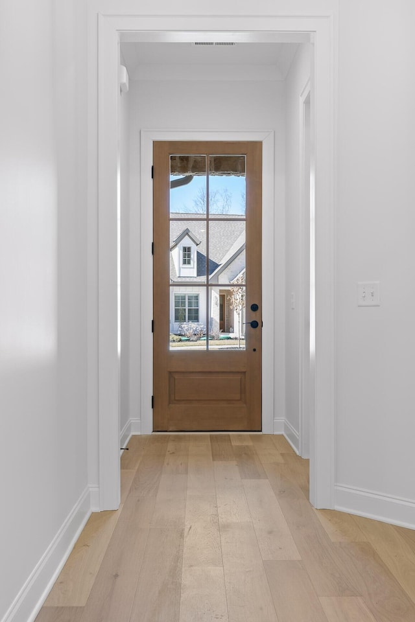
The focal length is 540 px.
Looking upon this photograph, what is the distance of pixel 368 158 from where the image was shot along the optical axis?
2.54m

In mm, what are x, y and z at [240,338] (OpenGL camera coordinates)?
(258, -217, -4266)

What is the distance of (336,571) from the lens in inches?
78.6

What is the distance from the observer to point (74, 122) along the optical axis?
2.34m

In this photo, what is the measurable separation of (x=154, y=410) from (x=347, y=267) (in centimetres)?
220

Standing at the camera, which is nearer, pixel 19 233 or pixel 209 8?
pixel 19 233

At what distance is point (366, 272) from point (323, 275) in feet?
0.66

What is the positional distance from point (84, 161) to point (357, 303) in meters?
1.45

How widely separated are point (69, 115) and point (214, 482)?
6.67ft

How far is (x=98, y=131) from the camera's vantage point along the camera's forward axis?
2.61 meters

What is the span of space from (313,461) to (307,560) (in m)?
0.64

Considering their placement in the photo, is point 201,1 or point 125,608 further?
point 201,1

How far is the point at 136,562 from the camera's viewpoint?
2066 millimetres

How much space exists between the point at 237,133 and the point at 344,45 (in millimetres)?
1673

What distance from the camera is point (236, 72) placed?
4191 millimetres

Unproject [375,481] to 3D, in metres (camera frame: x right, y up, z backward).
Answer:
(0.79, -0.80, -2.53)

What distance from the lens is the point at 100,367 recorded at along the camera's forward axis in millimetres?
2609

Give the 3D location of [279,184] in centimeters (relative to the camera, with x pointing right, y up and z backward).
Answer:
(56, 98, -423)

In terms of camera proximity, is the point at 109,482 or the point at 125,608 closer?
the point at 125,608

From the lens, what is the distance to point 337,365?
8.66ft

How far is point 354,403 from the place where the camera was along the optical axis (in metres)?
2.61

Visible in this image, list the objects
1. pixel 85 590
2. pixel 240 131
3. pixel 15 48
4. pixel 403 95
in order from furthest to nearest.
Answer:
pixel 240 131, pixel 403 95, pixel 85 590, pixel 15 48

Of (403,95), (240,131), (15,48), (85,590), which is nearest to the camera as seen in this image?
(15,48)
